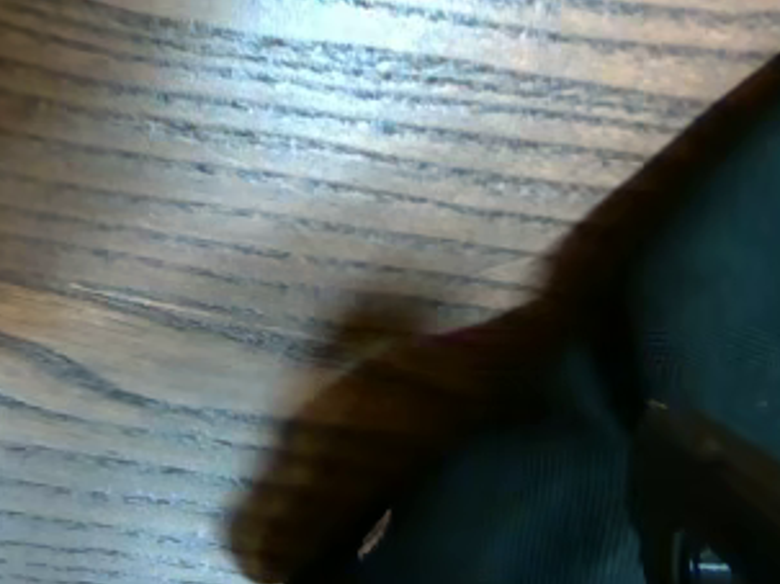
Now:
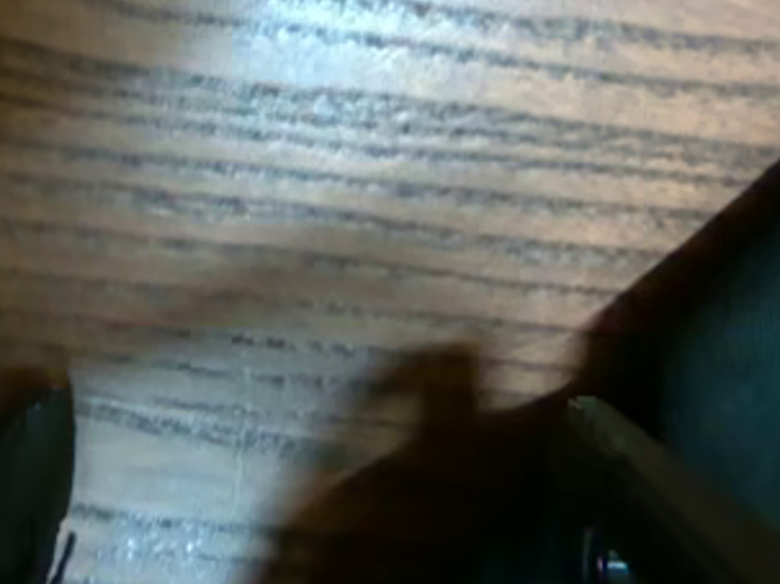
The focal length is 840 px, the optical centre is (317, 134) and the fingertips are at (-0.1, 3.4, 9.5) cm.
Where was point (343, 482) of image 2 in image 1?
[340, 380]
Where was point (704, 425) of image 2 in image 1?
[661, 338]
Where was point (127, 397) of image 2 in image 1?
[158, 297]
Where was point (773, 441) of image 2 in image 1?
[717, 349]
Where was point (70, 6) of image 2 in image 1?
out of view
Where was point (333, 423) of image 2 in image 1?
[329, 328]
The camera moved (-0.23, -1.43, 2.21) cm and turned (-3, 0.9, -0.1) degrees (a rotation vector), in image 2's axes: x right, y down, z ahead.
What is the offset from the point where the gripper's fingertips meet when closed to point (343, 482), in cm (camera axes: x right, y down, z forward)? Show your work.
In image 1: (340, 380)
Lens distortion: small
With the camera's turn undone = (340, 380) rotated by (3, -0.9, 0.1) degrees = (326, 333)
Disparity in y = 333 − 482 = -149 px
Pixels from centre = 333 − 134 = 199 px
Depth = (focal length × move down − pixels from centre × move ahead) ÷ disparity = (840 × (-1.43) − 199 × 2.21) ÷ (-149) = (-1201.2 − 439.79) ÷ (-149) = -1640.99 ÷ (-149) = 11.0 cm
Right of the camera = (x − centre x) × depth ÷ focal length = (343 − 317) × 11.0 ÷ 840 = 0.3 cm
Down from the camera = (y − centre y) × depth ÷ focal length = (482 − 134) × 11.0 ÷ 840 = 4.6 cm
Offset = (right, down, depth) − fingertips = (0.3, 4.6, 11.0) − (-0.1, 3.4, 9.5) = (0.4, 1.2, 1.5) cm
If I closed now, would that point be between the fingertips? maybe
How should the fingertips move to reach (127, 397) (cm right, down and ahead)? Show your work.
In image 1: (158, 297)
Lens distortion: small
With the camera's turn undone = (158, 297) rotated by (3, -0.9, 0.1) degrees = (145, 252)
Disparity in y = 252 − 397 = -145 px
Pixels from centre = 252 − 134 = 118 px
Depth = (focal length × move down − pixels from centre × move ahead) ÷ disparity = (840 × (-1.43) − 118 × 2.21) ÷ (-145) = (-1201.2 − 260.78) ÷ (-145) = -1461.98 ÷ (-145) = 10.1 cm
Right of the camera = (x − centre x) × depth ÷ focal length = (127 − 317) × 10.1 ÷ 840 = -2.3 cm
Down from the camera = (y − centre y) × depth ÷ focal length = (397 − 134) × 10.1 ÷ 840 = 3.2 cm
Offset = (right, down, depth) − fingertips = (-2.3, 3.2, 10.1) − (-0.1, 3.4, 9.5) = (-2.2, -0.2, 0.6) cm
If I closed now, would that point be between the fingertips? maybe
